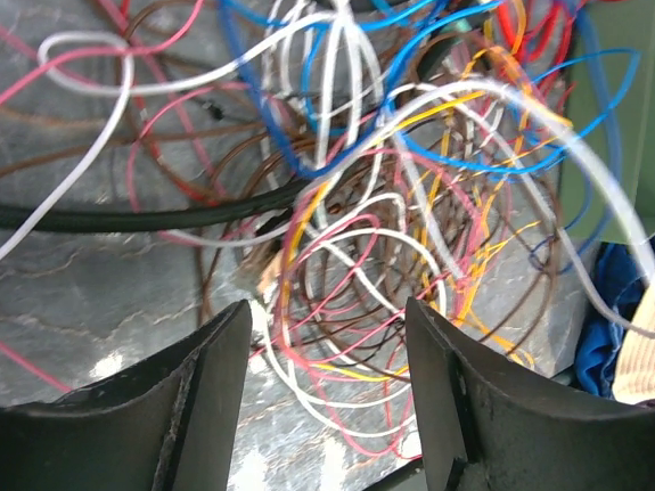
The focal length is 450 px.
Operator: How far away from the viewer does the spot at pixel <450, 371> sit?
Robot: 0.091 meters.
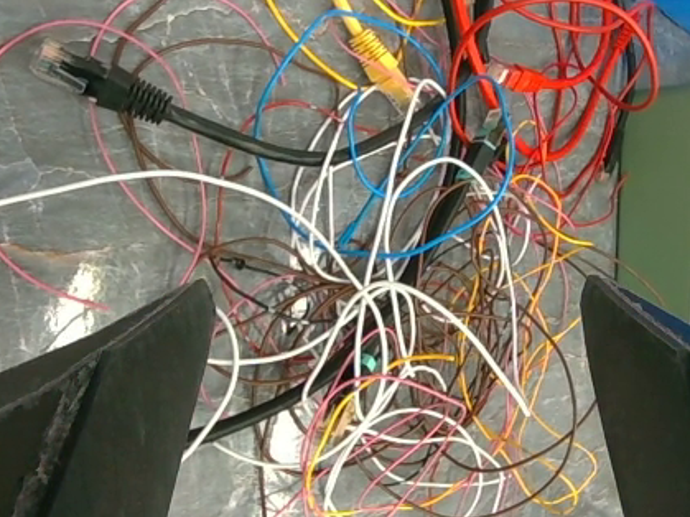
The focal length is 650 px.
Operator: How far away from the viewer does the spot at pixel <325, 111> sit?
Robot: 0.289 meters.
